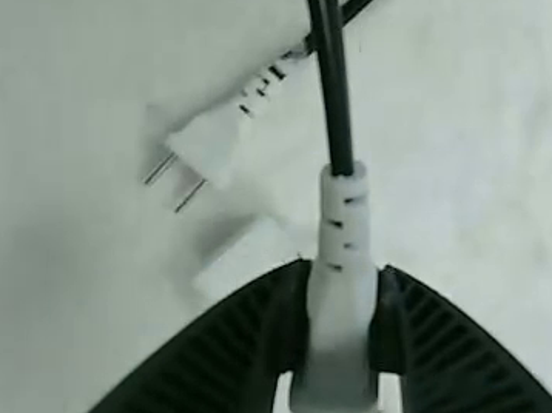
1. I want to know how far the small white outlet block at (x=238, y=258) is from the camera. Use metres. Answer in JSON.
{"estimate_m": 0.230}
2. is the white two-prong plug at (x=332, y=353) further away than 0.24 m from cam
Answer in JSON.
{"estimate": false}
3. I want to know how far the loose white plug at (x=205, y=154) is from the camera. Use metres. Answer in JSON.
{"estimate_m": 0.216}
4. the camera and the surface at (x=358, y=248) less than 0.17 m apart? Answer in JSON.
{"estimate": true}
